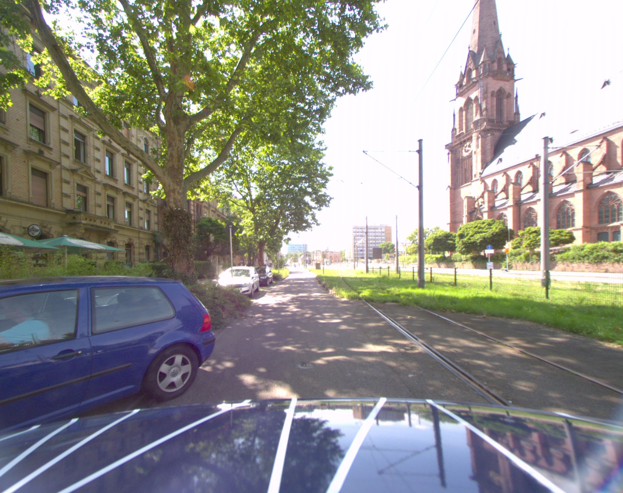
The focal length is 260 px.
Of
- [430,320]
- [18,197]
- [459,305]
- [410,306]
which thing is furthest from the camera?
[18,197]

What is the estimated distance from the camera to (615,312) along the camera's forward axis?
745 cm

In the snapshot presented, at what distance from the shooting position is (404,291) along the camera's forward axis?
13458 millimetres

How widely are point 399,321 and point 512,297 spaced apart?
6865mm

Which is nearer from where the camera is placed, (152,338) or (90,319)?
(90,319)

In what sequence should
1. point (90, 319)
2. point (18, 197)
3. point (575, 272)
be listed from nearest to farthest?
point (90, 319)
point (18, 197)
point (575, 272)

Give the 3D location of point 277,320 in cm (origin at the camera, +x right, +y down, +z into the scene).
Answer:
(-104, 223, 769)

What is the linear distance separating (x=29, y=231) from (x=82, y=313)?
58.5 feet

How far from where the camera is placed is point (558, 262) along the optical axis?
1268 inches

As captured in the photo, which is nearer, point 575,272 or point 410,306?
point 410,306

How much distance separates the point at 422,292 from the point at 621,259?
26.9m

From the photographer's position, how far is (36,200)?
1499cm

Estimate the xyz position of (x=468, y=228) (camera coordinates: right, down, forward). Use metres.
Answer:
(26.18, -2.81, 46.35)

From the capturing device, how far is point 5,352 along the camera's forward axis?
1943mm

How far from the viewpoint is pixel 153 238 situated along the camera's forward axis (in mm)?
27172

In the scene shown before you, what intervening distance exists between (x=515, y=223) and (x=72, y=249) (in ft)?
209

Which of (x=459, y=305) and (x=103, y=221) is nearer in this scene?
(x=459, y=305)

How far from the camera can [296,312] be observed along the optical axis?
9.00 metres

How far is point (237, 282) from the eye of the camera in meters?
12.4

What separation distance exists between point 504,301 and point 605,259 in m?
27.9

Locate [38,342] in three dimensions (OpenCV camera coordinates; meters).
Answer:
(-2.44, 0.85, 2.13)

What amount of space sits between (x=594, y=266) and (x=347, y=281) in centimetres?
2650

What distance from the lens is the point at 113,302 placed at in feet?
8.45
